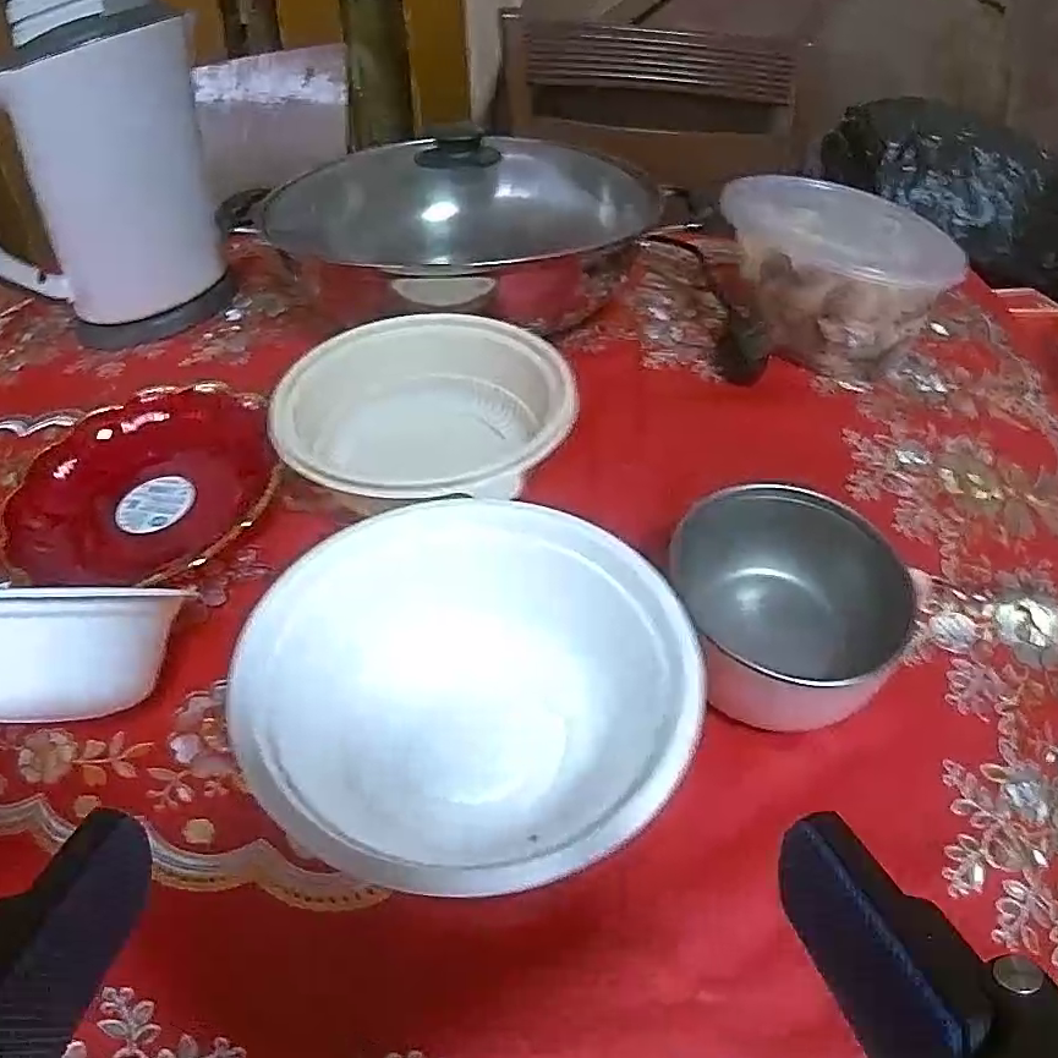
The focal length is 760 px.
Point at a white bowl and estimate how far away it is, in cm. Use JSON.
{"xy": [466, 695], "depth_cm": 29.3}
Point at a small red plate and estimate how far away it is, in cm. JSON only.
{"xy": [168, 475], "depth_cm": 39.7}
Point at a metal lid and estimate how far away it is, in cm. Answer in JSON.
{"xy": [459, 198], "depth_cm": 52.2}
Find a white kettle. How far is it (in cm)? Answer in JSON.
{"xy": [99, 110], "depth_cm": 37.6}
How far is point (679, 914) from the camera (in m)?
0.235
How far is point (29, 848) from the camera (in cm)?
25.7
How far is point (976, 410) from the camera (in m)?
0.411
